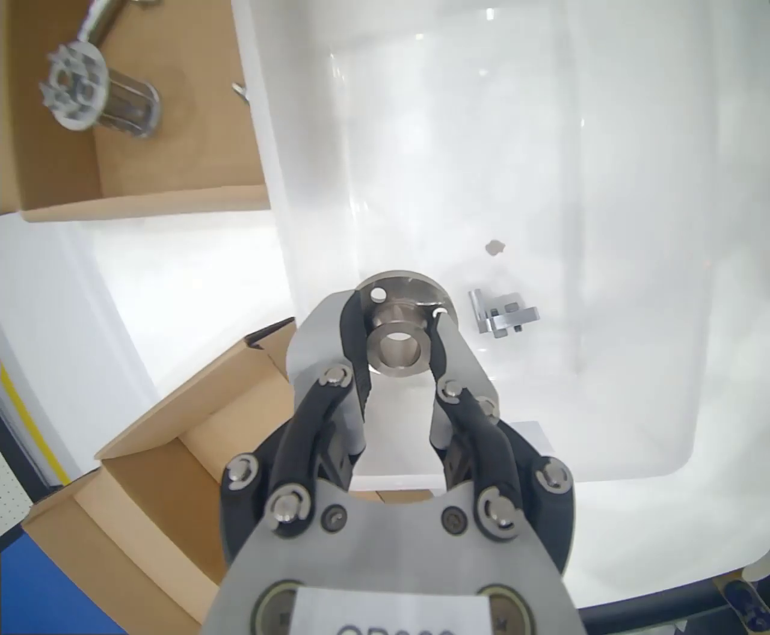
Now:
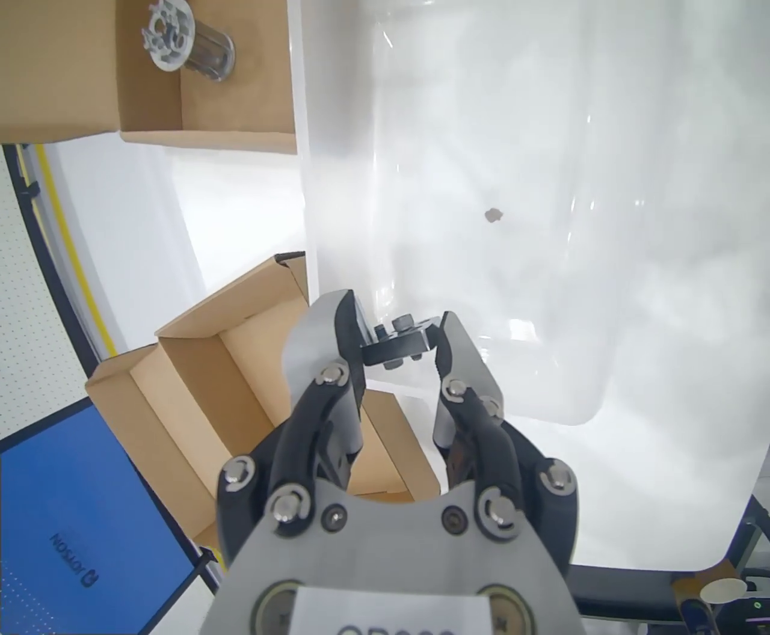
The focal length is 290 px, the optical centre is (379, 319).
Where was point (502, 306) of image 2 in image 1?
[520, 346]
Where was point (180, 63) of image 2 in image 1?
[92, 119]
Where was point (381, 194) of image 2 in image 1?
[361, 243]
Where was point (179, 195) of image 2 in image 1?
[107, 275]
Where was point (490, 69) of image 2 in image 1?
[466, 94]
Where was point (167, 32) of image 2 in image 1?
[73, 85]
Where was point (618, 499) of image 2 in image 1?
[669, 519]
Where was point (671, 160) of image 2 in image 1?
[666, 167]
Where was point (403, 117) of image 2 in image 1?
[375, 155]
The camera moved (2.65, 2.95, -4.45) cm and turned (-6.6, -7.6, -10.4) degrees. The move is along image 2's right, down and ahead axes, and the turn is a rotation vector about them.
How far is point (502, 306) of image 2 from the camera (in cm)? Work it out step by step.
Match in image 1: (520, 346)
Lens distortion: small
With the camera's turn undone = (520, 346) rotated by (6.6, 7.6, 10.4) degrees = (564, 344)
Disparity in x = 564 - 502 = 62 px
Pixels from centre = 564 - 379 = 185 px
Depth = (focal length × move right - pixels from centre × move ahead) / disparity = (290 × 2.65 - 185 × (-4.45)) / 62 = (768.5 - (-823.25)) / 62 = 1591.75 / 62 = 25.7 cm
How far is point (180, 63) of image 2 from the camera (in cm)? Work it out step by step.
Match in image 1: (92, 119)
Lens distortion: too large to triangulate
Depth by eye ≈ 21.8 cm
